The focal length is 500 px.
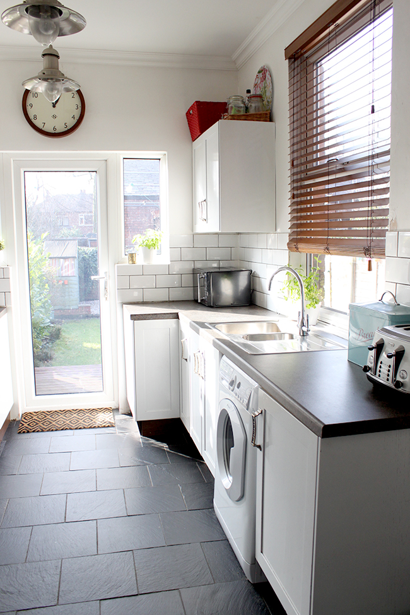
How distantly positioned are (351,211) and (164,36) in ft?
6.31

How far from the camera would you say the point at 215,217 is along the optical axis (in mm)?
3264

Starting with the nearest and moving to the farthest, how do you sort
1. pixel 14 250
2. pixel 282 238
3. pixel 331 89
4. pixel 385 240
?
pixel 385 240 < pixel 331 89 < pixel 282 238 < pixel 14 250

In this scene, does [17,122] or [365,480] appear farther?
[17,122]

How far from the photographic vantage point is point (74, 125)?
360cm

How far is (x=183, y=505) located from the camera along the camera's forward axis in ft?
8.50

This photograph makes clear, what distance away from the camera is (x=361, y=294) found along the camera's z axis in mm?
2428

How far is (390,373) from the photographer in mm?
1522

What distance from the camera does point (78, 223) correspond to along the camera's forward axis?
12.7 feet

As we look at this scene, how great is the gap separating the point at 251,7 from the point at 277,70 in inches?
14.6

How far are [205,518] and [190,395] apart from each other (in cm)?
77

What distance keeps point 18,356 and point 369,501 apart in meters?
3.03

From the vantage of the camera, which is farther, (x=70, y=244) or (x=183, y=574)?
(x=70, y=244)

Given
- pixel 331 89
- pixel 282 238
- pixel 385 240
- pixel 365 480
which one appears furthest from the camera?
pixel 282 238

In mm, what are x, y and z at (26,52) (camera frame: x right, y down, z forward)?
(-1225, -1746, 3447)

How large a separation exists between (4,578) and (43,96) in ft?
9.78

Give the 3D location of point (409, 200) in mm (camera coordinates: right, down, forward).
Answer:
(744, -387, 1828)

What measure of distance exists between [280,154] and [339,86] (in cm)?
76

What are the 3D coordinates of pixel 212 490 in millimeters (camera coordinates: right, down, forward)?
(39, 996, 2738)

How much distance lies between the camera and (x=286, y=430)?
62.4 inches

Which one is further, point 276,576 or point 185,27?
point 185,27

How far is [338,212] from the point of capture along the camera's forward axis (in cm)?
242

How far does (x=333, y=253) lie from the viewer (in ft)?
7.99
